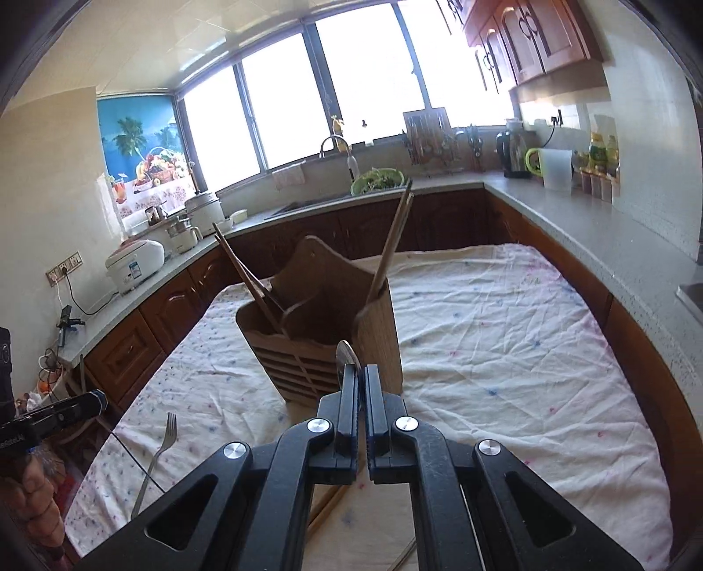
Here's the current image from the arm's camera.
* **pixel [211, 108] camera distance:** 1.643 meters.
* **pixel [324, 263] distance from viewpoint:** 0.257 meters.
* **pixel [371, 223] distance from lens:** 1.258 meters.
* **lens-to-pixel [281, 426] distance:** 0.291 meters.
